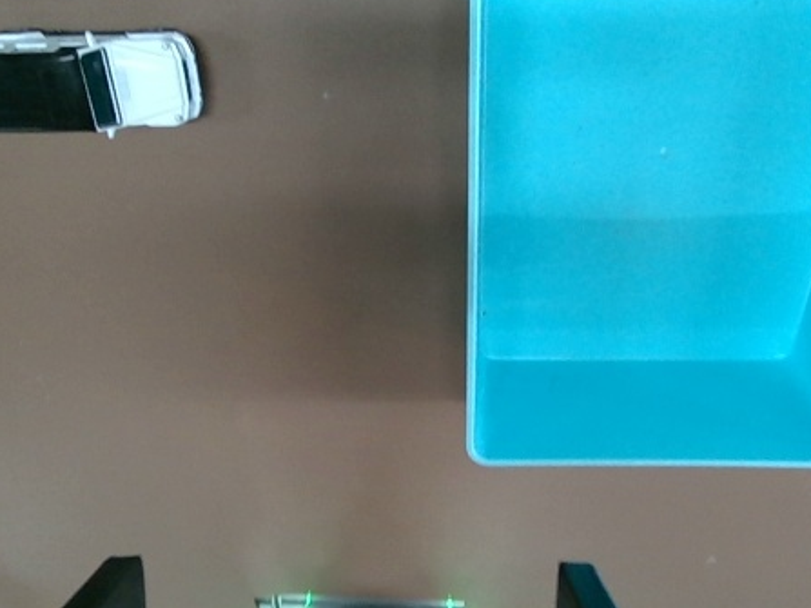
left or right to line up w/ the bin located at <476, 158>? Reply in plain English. To center on the bin located at <476, 158>, the arm must translate right.
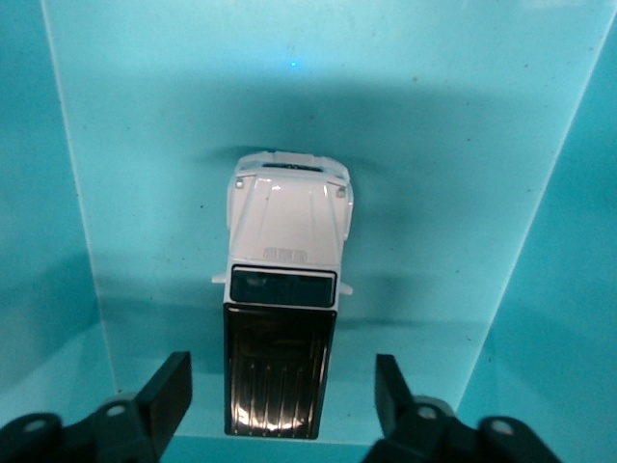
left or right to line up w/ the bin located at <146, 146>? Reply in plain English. To center on the bin located at <146, 146>, the arm must translate left.
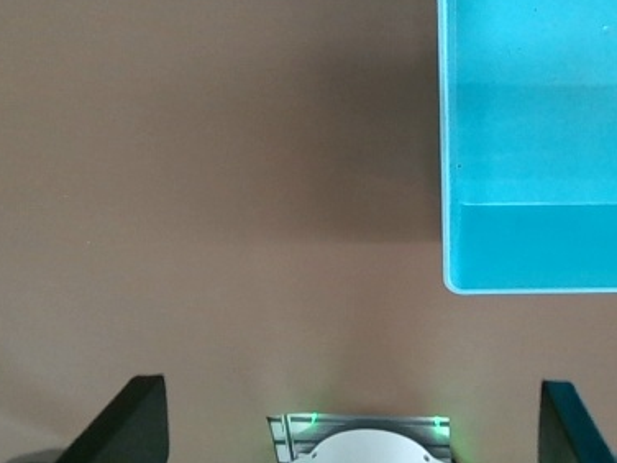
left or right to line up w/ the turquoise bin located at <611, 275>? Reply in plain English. To center on the turquoise bin located at <611, 275>, the arm must translate right.
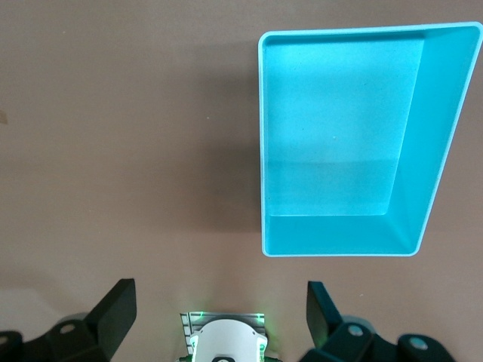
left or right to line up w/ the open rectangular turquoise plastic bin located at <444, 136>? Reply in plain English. To center on the open rectangular turquoise plastic bin located at <444, 136>, the arm must translate right.
